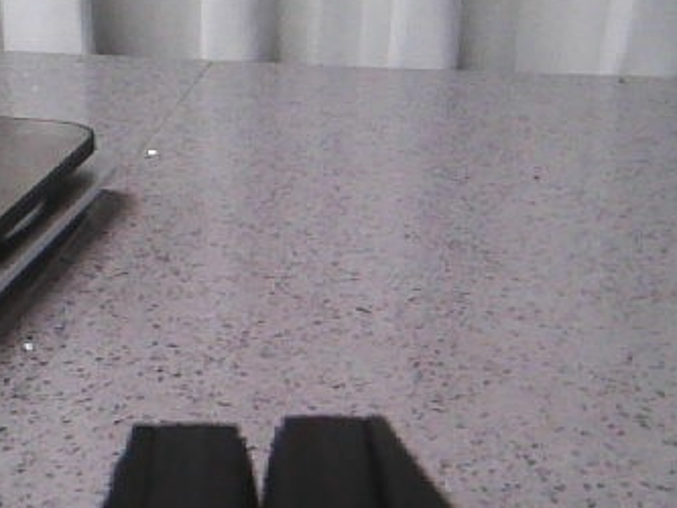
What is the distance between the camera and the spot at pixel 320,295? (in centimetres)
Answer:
Roughly 38.4 cm from the viewpoint.
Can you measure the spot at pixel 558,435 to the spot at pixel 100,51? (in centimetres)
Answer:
Estimated: 53.0 cm.
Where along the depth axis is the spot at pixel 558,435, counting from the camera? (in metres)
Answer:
0.310 m.
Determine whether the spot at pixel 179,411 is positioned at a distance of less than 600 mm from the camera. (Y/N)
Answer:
Y
